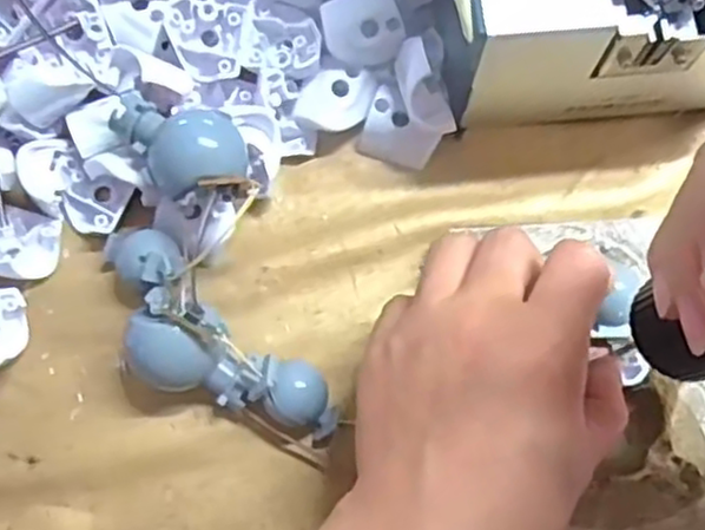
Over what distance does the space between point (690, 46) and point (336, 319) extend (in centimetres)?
16.5

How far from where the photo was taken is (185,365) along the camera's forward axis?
30.1cm

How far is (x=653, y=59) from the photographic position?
0.995 feet

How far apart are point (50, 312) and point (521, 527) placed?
208 mm

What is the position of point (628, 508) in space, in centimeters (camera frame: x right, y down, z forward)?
(9.5, 8.3, 28.2)

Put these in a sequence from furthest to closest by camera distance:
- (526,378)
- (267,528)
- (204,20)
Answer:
(204,20)
(267,528)
(526,378)

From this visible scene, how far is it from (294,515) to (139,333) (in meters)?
0.089

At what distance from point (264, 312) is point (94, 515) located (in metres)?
0.100

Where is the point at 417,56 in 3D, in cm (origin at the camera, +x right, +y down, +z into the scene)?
(2.6, -8.1, 31.9)

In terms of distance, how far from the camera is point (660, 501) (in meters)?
0.288

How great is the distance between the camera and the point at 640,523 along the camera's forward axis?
0.924ft

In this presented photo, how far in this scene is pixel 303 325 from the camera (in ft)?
1.074

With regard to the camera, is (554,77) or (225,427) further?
(554,77)

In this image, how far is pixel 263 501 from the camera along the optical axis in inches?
12.08

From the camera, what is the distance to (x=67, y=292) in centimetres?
33.3

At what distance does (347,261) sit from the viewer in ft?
1.096

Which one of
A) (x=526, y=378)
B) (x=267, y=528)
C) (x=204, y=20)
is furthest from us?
(x=204, y=20)

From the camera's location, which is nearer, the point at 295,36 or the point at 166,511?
the point at 166,511

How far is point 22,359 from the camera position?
32.3cm

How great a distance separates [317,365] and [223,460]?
51 millimetres

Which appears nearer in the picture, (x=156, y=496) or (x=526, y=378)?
(x=526, y=378)

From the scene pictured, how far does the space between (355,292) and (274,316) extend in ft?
0.112

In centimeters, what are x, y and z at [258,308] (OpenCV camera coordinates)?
(-3.8, 1.7, 32.8)
